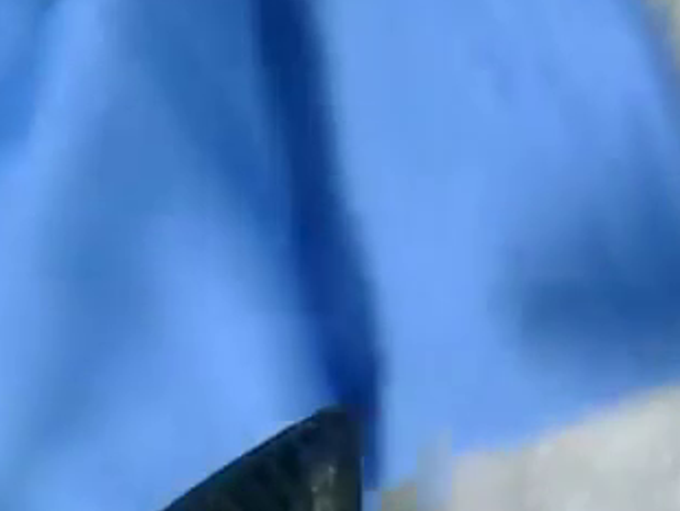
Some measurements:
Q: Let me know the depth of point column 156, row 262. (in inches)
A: 5.7 inches
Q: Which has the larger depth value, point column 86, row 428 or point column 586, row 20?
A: point column 86, row 428
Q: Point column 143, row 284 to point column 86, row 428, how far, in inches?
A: 1.1 inches
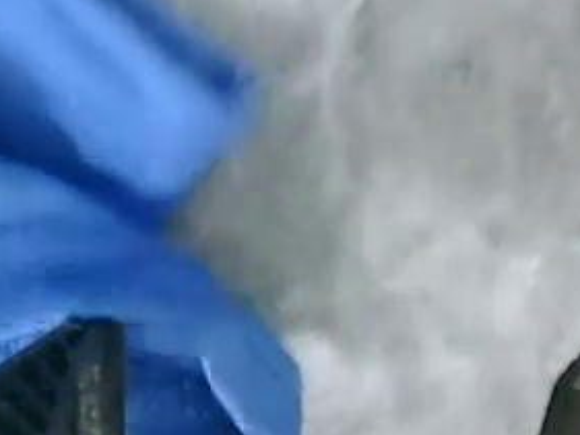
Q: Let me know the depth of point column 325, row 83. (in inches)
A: 5.2 inches
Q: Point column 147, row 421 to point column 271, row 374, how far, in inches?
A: 0.9 inches
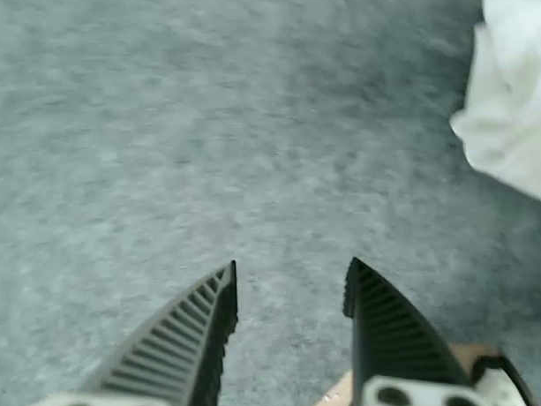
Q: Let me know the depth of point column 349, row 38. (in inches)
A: 8.3 inches
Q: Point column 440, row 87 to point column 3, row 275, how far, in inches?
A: 11.6 inches
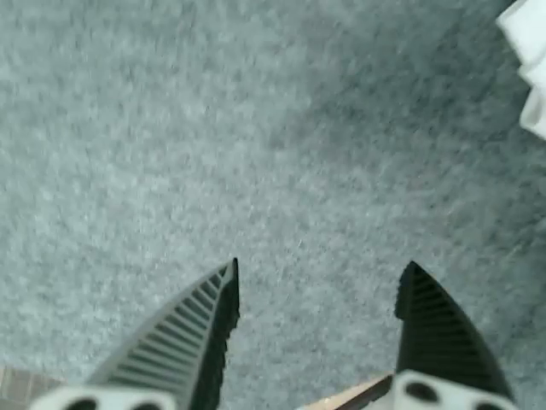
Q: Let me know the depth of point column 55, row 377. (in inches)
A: 10.0 inches
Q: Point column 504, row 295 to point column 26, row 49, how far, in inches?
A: 11.6 inches
